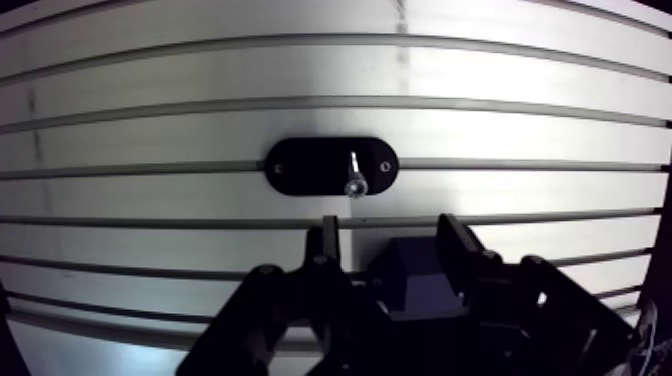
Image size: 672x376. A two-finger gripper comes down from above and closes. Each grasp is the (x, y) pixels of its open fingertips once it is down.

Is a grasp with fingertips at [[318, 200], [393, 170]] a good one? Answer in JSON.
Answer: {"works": true}

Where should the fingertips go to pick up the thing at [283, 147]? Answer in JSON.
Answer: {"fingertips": [[355, 130], [360, 216]]}

